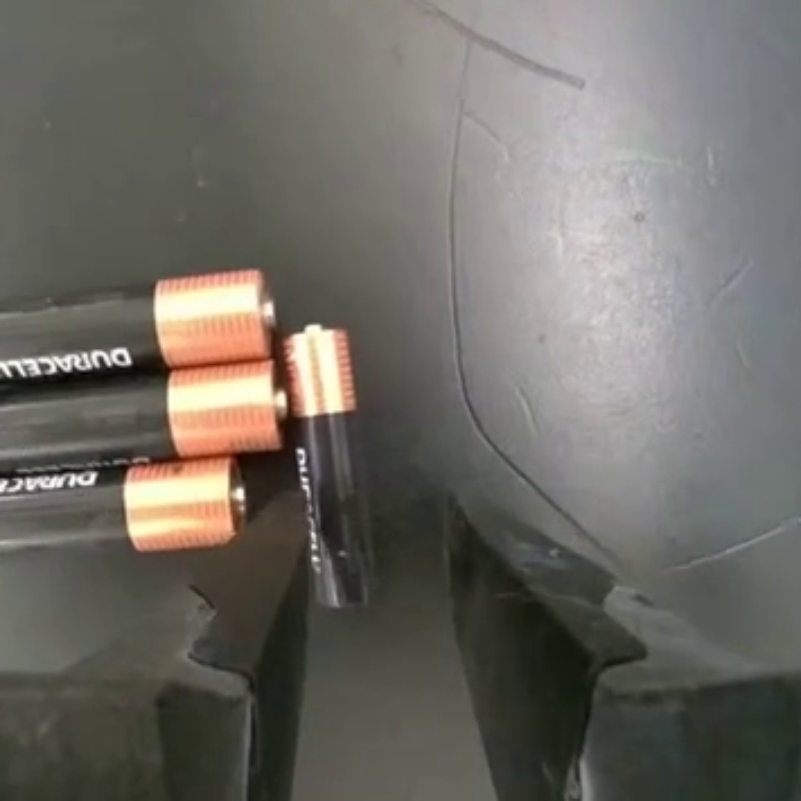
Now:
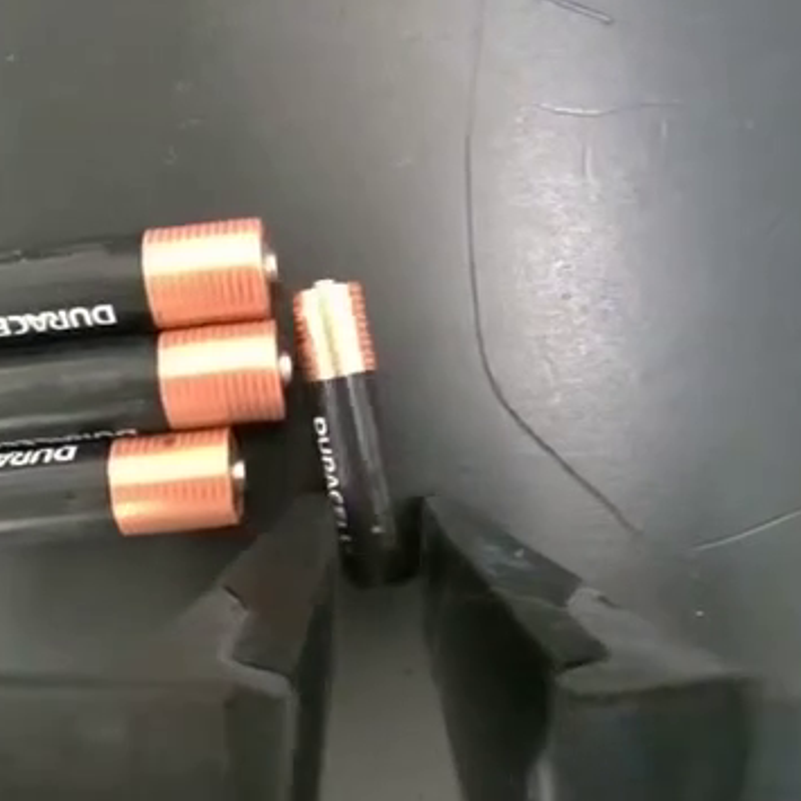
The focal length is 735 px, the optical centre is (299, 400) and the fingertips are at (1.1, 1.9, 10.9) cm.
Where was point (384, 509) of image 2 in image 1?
[353, 534]
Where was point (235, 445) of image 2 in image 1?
[237, 472]
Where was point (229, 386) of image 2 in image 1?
[229, 420]
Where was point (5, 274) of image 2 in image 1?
[37, 320]
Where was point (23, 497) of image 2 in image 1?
[51, 516]
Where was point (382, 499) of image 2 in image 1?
[351, 525]
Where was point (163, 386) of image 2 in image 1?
[172, 420]
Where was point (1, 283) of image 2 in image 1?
[33, 328]
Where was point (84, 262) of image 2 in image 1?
[105, 310]
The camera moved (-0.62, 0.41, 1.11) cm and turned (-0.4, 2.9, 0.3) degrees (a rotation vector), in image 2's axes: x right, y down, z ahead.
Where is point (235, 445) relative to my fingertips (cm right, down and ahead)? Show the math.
In image 1: (237, 472)
Lens distortion: small
Corrected for the turn = (237, 472) rotated by (0.4, -2.9, -0.3) degrees = (200, 468)
Disparity in x = 200 - 235 = -35 px
Pixels from centre = 200 - 299 = -99 px
Depth = (focal length * move right - pixels from centre * move ahead) / disparity = (735 * (-0.62) - (-99) * 1.11) / (-35) = (-455.7 - (-109.89)) / (-35) = -345.81 / (-35) = 9.9 cm
Right of the camera = (x - centre x) * depth / focal length = (235 - 299) * 9.9 / 735 = -0.9 cm
Down from the camera = (y - centre y) * depth / focal length = (445 - 400) * 9.9 / 735 = 0.6 cm
From the fingertips = (right, down, depth) - fingertips = (-0.9, 0.6, 9.9) - (1.1, 1.9, 10.9) = (-2.0, -1.3, -1.0) cm
Between the fingers? maybe
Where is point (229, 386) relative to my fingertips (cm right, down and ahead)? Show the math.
In image 1: (229, 420)
Lens distortion: small
Corrected for the turn = (229, 420) rotated by (0.4, -2.9, -0.3) degrees = (191, 415)
Disparity in x = 191 - 229 = -38 px
Pixels from centre = 191 - 299 = -108 px
Depth = (focal length * move right - pixels from centre * move ahead) / disparity = (735 * (-0.62) - (-108) * 1.11) / (-38) = (-455.7 - (-119.88)) / (-38) = -335.82 / (-38) = 8.8 cm
Right of the camera = (x - centre x) * depth / focal length = (229 - 299) * 8.8 / 735 = -0.8 cm
Down from the camera = (y - centre y) * depth / focal length = (386 - 400) * 8.8 / 735 = -0.2 cm
From the fingertips = (right, down, depth) - fingertips = (-0.8, -0.2, 8.8) - (1.1, 1.9, 10.9) = (-1.9, -2.1, -2.1) cm
Between the fingers? no
